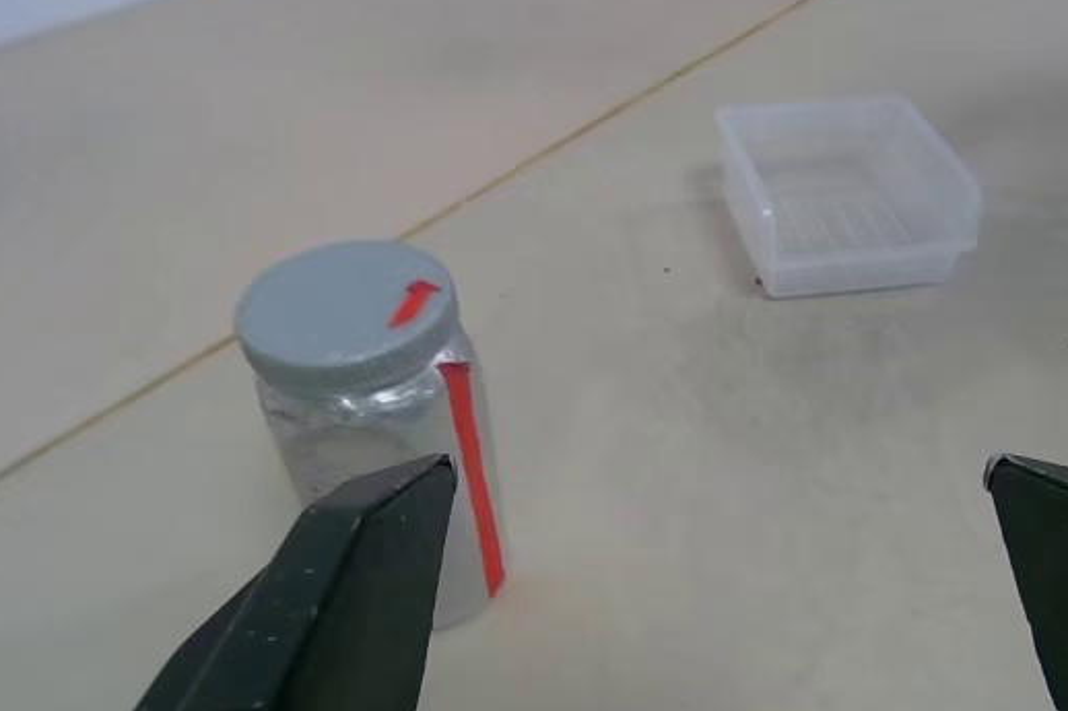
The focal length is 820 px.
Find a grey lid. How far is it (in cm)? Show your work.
Position in the image: (320, 330)
Edge pixels: (238, 333), (456, 302)
Size in pixels = √((456 − 238)² + (333 − 302)²) = 220 px
Physical size ≈ 4.7 cm
Depth = focal length × physical size ÷ size in pixels = 820 × 4.7 ÷ 220 = 17.5 cm
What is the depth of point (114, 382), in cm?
31.8
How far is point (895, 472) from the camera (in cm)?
29.0
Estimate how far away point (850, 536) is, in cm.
27.1
